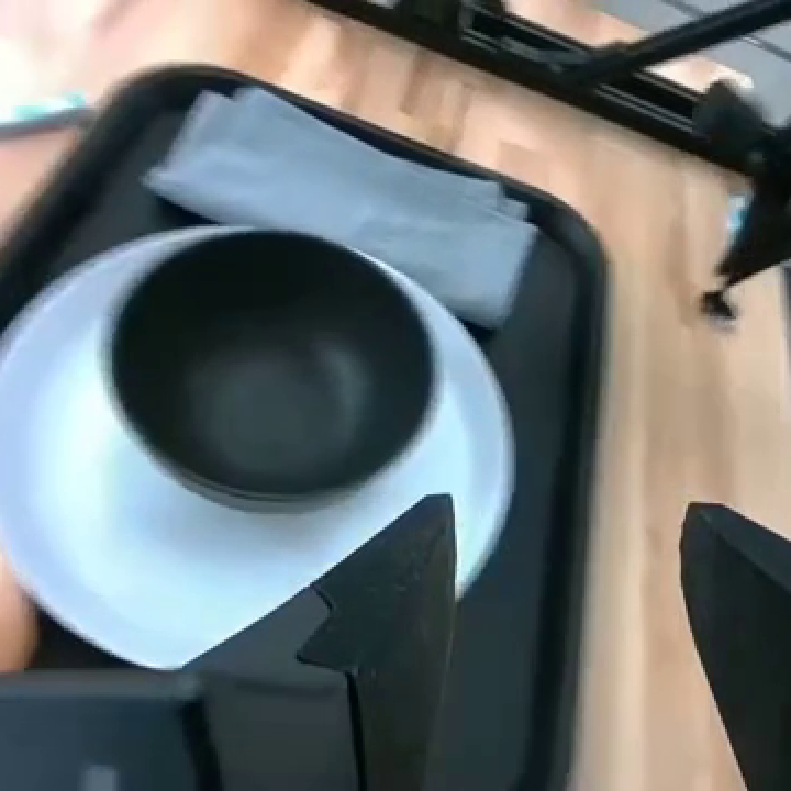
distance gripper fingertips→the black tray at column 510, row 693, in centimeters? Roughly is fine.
approximately 30 centimeters
